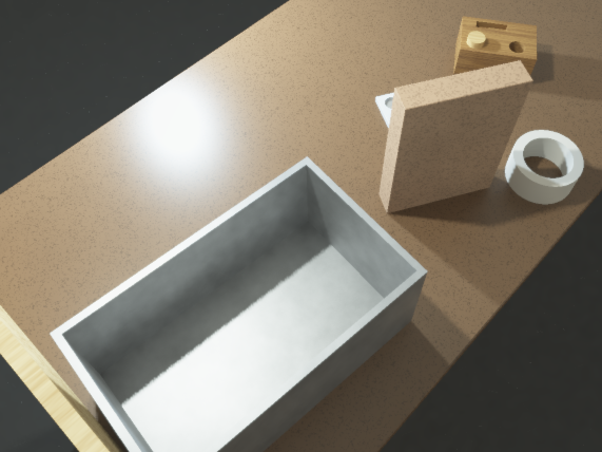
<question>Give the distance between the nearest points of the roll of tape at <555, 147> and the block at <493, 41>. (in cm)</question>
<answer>13.7</answer>
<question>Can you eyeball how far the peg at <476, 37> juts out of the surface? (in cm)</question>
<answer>1.2</answer>
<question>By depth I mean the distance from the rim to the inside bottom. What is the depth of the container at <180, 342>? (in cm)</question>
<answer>14.3</answer>
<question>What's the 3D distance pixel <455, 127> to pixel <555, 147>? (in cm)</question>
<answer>25.3</answer>
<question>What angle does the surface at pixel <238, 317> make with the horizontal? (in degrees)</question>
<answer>0</answer>
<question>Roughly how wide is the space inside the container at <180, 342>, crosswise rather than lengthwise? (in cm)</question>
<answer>19.8</answer>
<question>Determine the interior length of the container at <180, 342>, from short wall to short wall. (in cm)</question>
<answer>34.4</answer>
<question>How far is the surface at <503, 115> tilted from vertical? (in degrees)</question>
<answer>0</answer>
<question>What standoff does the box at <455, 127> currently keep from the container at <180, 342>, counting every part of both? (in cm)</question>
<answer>9.2</answer>
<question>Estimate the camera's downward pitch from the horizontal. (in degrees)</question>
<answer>60</answer>
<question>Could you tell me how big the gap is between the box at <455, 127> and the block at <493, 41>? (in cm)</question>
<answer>19.2</answer>
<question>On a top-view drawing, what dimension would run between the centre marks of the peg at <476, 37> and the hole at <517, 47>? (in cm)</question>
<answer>7.0</answer>
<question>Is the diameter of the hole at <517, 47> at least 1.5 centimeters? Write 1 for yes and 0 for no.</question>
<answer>1</answer>
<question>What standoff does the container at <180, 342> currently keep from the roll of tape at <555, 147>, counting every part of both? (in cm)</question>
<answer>27.0</answer>
